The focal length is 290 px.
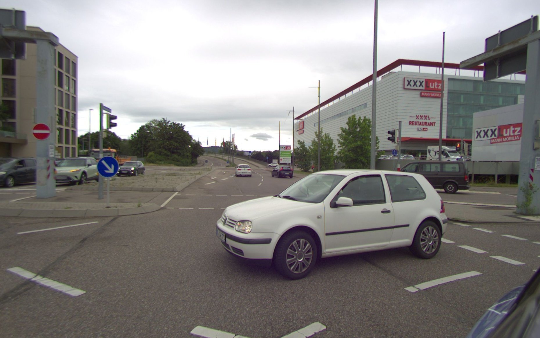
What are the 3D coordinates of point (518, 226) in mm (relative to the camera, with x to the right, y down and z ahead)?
(6649, 1471, 7803)

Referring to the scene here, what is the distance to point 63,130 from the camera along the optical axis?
57029mm

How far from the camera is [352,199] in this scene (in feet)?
15.6

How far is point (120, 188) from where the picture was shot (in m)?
14.0

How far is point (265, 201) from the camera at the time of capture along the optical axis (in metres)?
4.54

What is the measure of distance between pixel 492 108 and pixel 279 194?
2726 cm

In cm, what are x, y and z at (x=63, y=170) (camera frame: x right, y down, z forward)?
(-1141, 9, 1574)

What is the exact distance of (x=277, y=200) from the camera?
175 inches

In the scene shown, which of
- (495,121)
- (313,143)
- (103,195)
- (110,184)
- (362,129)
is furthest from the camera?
(313,143)

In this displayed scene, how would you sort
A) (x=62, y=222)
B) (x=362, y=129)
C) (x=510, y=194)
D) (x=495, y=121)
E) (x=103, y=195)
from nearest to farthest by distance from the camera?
(x=62, y=222) → (x=103, y=195) → (x=510, y=194) → (x=495, y=121) → (x=362, y=129)

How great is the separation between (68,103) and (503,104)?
71.0 metres

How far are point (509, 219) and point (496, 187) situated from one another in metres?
14.2

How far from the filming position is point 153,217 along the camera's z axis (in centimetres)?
772

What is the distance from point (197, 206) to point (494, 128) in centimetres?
2595

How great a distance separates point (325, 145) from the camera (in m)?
48.7

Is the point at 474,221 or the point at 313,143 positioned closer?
the point at 474,221

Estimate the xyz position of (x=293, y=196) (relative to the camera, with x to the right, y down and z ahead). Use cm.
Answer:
(38, 44, 472)

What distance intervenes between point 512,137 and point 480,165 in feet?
27.2

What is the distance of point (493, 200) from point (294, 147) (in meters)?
48.5

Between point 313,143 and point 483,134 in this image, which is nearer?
point 483,134

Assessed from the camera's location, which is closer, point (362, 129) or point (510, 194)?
point (510, 194)

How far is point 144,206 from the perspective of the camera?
335 inches

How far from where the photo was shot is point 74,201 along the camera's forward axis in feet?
28.6
